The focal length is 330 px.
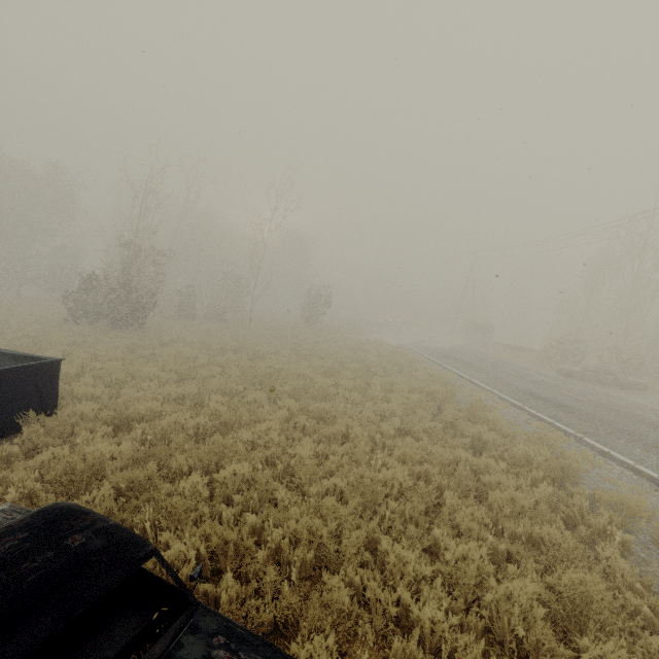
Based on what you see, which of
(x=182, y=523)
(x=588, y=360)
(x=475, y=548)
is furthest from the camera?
(x=588, y=360)

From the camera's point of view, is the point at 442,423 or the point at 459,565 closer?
the point at 459,565

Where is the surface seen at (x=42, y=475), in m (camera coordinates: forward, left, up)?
(5.58, 4.86, -2.47)

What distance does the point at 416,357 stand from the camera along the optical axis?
20.5m

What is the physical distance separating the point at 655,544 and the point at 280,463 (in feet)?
20.9

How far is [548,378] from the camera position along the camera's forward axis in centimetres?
1878

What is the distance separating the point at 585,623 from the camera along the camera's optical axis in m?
3.68

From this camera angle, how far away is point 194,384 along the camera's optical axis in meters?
10.9

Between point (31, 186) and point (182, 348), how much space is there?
2983 cm

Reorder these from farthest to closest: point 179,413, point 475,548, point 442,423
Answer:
point 442,423 > point 179,413 > point 475,548

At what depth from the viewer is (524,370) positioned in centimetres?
2092

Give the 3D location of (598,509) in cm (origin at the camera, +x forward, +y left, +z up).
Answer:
(629, -514, -343)

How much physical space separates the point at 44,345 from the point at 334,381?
1200 cm

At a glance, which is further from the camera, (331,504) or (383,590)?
(331,504)

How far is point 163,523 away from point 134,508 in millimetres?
531

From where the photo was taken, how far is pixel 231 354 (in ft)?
50.1

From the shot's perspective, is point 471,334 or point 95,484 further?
point 471,334

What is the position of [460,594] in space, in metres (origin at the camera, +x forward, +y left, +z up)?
(3.97, -1.58, -3.19)

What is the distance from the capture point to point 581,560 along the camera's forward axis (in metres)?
4.53

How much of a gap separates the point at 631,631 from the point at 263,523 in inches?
185
